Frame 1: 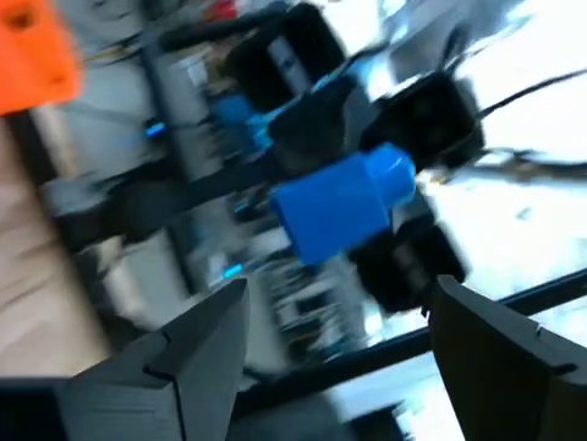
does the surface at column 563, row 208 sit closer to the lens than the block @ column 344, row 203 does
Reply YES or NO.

NO

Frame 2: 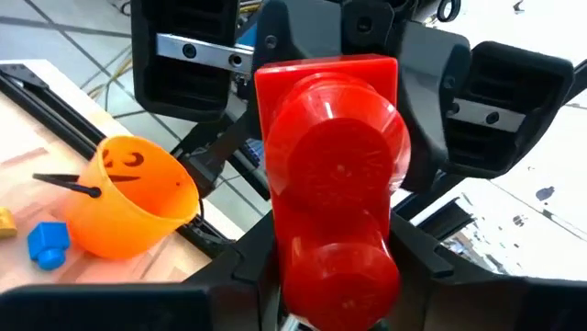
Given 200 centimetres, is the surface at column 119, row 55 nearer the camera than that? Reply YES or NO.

NO

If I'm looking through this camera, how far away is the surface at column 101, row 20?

about 343.0 centimetres

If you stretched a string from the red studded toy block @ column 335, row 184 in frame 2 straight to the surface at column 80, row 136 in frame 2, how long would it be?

about 66.8 centimetres

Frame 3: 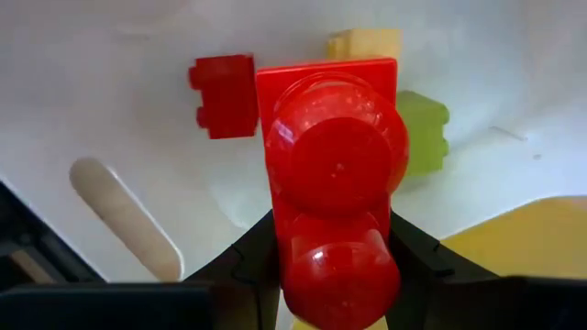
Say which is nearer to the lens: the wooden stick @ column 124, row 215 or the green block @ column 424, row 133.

the green block

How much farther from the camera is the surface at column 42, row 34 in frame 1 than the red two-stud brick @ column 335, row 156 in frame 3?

45.9 centimetres

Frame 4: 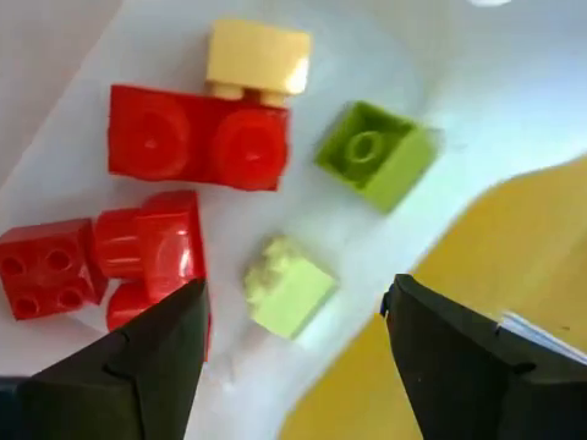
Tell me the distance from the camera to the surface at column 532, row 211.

about 21.6 centimetres

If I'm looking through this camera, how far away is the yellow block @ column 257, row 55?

about 12.4 centimetres

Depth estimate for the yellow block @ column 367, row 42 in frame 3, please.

about 11.2 centimetres

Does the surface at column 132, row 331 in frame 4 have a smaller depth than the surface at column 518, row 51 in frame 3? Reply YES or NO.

YES

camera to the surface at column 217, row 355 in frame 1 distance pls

about 7.7 centimetres

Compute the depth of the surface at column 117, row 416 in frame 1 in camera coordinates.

about 4.4 centimetres

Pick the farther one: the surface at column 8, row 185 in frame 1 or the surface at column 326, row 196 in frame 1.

the surface at column 8, row 185 in frame 1

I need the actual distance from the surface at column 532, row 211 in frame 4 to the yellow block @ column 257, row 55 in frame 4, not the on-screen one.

about 17.0 centimetres

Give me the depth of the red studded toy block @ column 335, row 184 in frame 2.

about 6.3 centimetres

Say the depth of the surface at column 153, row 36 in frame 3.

about 13.1 centimetres

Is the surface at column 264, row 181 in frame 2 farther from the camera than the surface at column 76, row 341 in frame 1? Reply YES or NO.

YES

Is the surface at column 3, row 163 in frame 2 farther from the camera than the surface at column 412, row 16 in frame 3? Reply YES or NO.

YES

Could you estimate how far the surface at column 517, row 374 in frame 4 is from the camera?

about 6.1 centimetres

